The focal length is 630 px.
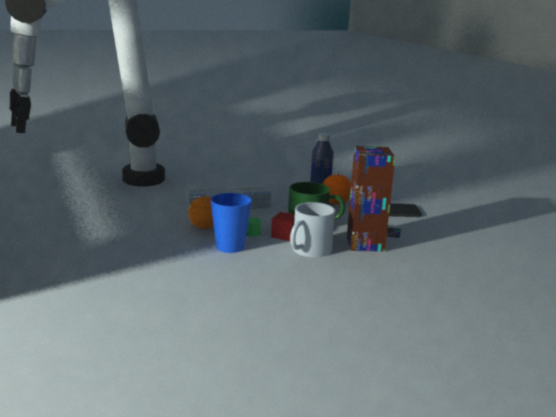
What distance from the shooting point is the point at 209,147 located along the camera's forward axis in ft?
6.50

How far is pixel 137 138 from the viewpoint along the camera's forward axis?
156.8 centimetres

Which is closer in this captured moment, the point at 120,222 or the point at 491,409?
the point at 491,409

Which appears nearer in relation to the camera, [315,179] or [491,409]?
[491,409]

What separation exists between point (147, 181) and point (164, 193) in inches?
2.59

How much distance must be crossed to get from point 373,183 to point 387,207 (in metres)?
0.06

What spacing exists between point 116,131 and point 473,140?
4.057 ft

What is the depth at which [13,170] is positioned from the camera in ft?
5.53

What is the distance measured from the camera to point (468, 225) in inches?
57.12

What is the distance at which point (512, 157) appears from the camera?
2026 millimetres

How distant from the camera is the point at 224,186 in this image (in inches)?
64.42

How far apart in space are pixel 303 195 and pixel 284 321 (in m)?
0.39

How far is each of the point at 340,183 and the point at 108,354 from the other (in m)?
0.77

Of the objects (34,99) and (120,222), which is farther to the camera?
(34,99)

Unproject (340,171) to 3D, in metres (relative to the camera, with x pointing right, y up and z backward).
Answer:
(0.179, 0.106, -1.803)

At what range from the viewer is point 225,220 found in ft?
4.01

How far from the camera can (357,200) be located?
1251 millimetres

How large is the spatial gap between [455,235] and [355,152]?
31.5 centimetres

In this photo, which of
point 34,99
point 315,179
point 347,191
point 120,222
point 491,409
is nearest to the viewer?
point 491,409

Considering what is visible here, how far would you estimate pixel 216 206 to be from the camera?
1.22m

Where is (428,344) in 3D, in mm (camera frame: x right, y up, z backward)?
(233, -210, -974)

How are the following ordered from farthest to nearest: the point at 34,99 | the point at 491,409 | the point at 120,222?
the point at 34,99
the point at 120,222
the point at 491,409

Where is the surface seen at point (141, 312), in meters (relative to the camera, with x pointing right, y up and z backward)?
(-0.223, -0.169, -1.028)
